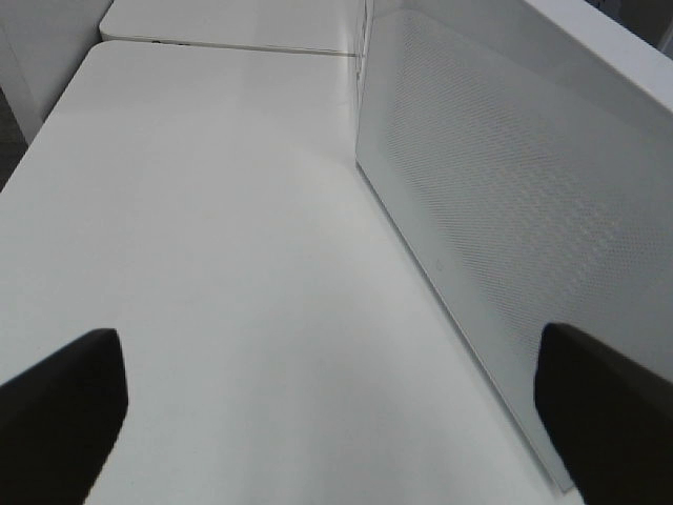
What depth would a depth sensor at the camera report for point (170, 220)?
48.0 cm
How far does point (583, 99) lie from the point of view of this shot?
24.3 cm
Is it the case that point (43, 24) lies farther from the camera than point (162, 225)? Return a boolean.
true
How far are point (583, 99) and point (43, 24) from each other?
57.1 cm
Can you tell how far point (583, 186) is from the camera?
25.6 cm
